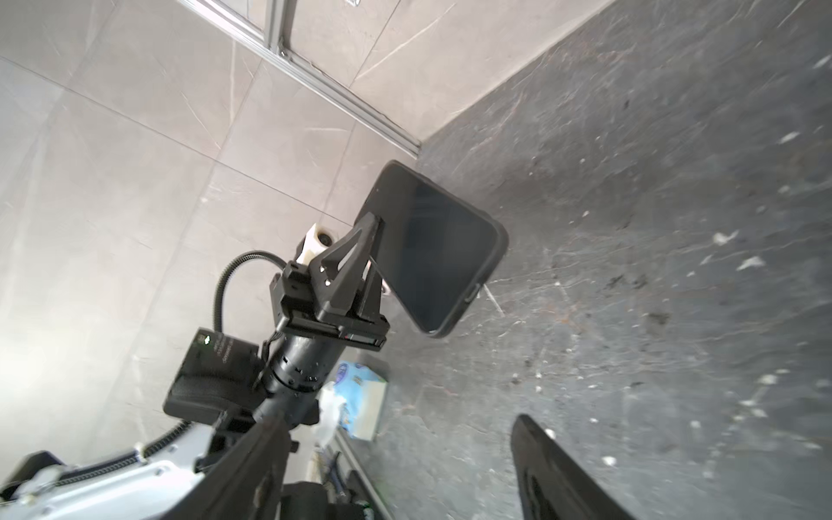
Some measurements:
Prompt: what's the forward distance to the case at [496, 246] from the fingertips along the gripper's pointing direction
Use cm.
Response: 7.6

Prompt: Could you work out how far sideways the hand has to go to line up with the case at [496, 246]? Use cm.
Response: right: 4.8

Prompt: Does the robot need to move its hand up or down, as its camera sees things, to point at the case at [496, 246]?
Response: up

